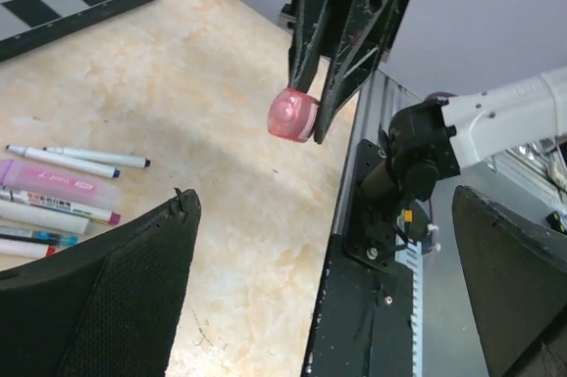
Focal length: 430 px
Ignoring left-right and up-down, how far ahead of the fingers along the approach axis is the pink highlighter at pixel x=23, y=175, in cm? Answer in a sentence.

The gripper's remaining advance to be level with the pink highlighter at pixel x=23, y=175 is 10.5 cm.

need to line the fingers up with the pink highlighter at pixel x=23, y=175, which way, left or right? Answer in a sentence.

To grasp the pink highlighter at pixel x=23, y=175, the jaws have to slide left.

